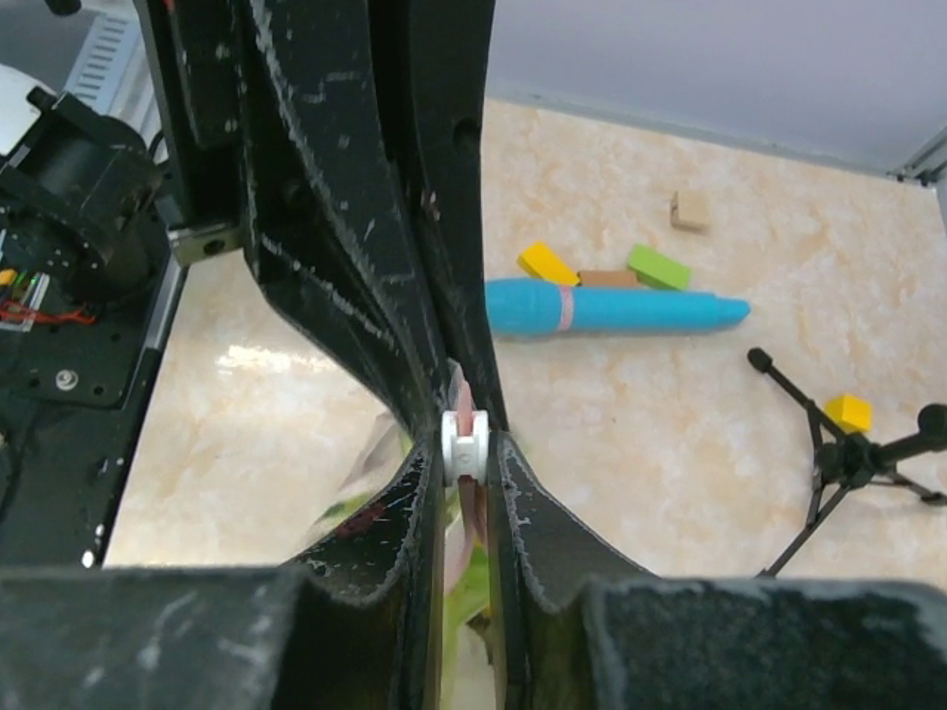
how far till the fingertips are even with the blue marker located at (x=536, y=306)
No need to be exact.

approximately 26 centimeters

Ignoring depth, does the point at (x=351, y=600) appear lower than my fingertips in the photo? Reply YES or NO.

YES

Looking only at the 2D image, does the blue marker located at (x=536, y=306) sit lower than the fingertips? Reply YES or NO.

NO

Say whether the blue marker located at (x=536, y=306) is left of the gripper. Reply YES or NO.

NO

